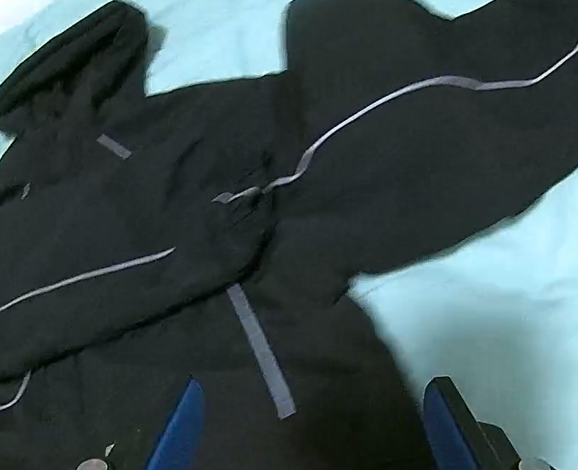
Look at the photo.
**Question:** Depth of point [385, 78] from the viewer? A rough figure will do.
**Answer:** About 244 mm

**Question:** what is distance of point [134, 395] to the camera
A rough figure will do.
**Answer:** About 264 mm

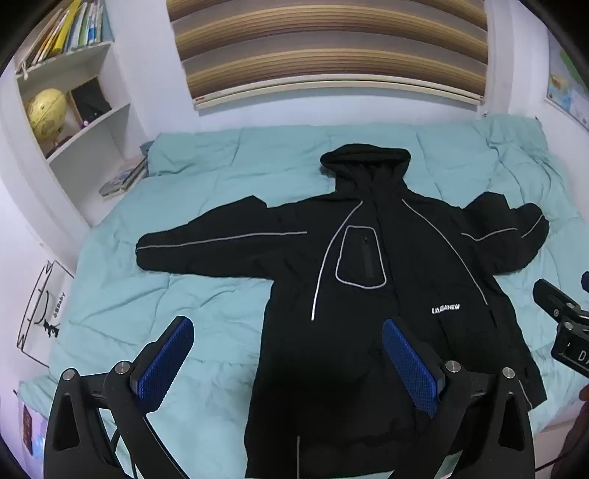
**Question:** Depth of point [332, 407] from the viewer? A rough figure will do.
**Answer:** About 248 mm

**Question:** what is distance of point [339, 156] to the camera
A rough figure will do.
**Answer:** About 613 mm

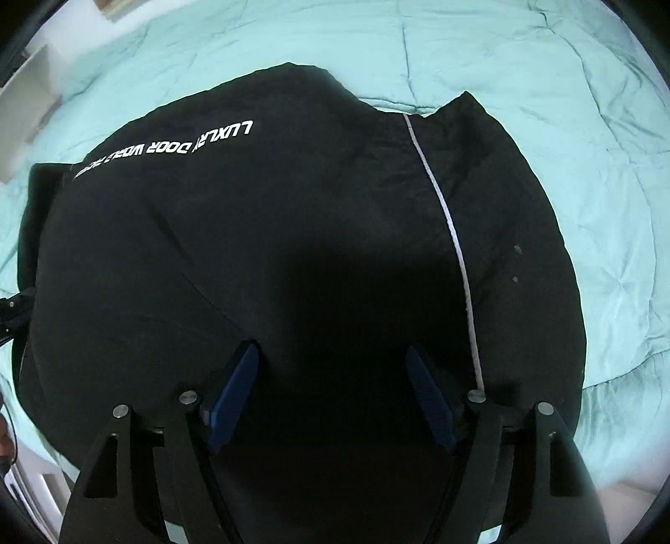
**Question:** Depth of point [429, 234] from the viewer? A rough figure will do.
**Answer:** About 120 mm

**Question:** what is distance of point [352, 210] to the camera
A rough figure will do.
**Answer:** About 125 mm

